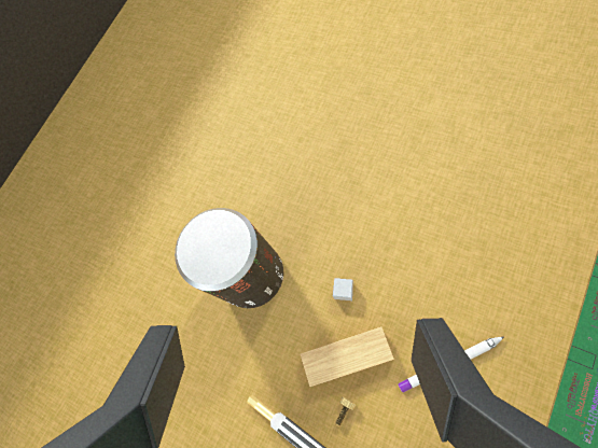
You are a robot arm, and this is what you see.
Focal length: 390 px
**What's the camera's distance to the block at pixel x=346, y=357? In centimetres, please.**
roughly 36.7 cm

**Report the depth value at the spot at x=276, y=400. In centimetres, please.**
roughly 38.2 cm

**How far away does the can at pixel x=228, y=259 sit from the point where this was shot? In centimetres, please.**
roughly 32.4 cm

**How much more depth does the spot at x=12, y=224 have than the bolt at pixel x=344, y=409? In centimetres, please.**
roughly 15.9 cm

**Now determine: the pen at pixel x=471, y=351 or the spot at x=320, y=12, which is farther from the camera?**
the spot at x=320, y=12

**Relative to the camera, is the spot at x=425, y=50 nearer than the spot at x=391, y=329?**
no

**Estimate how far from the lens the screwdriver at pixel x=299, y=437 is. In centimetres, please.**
roughly 35.2 cm

